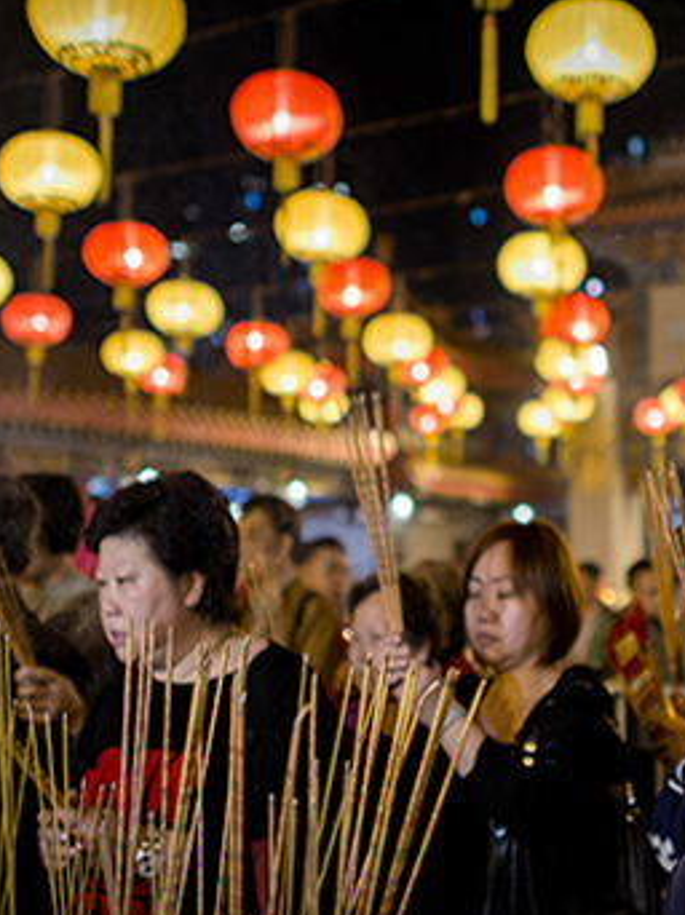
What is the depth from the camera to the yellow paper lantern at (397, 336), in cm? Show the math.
Edge pixels: (361, 340), (434, 340)
Actual span parallel to the image plane: about 32.0 cm
Apparent span = 434 - 361 = 73 px
Focal length: about 1140 px
Depth = focal length * actual span / apparent span = 1140 * 32.0 / 73 = 499.7 cm
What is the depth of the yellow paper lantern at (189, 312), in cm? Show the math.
Edge pixels: (159, 282), (211, 334)
Actual span parallel to the image plane: about 27.5 cm
Apparent span = sqrt((211 - 159)^2 + (334 - 282)^2) = 74 px
Depth = focal length * actual span / apparent span = 1140 * 27.5 / 74 = 423.6 cm
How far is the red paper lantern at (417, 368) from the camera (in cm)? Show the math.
Edge pixels: (395, 382), (448, 356)
Actual span parallel to the image plane: about 28.2 cm
Apparent span = sqrt((448 - 395)^2 + (382 - 356)^2) = 59 px
Depth = focal length * actual span / apparent span = 1140 * 28.2 / 59 = 544.9 cm
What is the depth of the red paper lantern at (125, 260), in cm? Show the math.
Edge pixels: (99, 281), (154, 226)
Actual span parallel to the image plane: about 25.4 cm
Apparent span = sqrt((154 - 99)^2 + (281 - 226)^2) = 78 px
Depth = focal length * actual span / apparent span = 1140 * 25.4 / 78 = 371.2 cm
